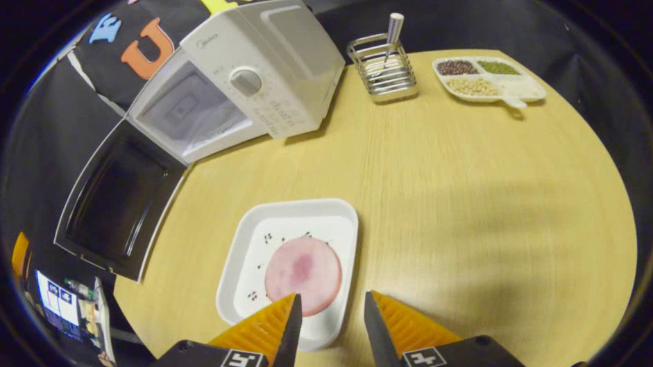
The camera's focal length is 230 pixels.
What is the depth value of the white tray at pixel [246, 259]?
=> 20.7 centimeters
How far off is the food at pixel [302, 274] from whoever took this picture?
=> 16.3 centimeters
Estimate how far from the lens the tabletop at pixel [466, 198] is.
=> 15.3 centimeters
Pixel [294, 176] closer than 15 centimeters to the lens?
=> no
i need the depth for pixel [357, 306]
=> 13.8 centimeters
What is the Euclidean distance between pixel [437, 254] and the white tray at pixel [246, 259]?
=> 18.0 centimeters
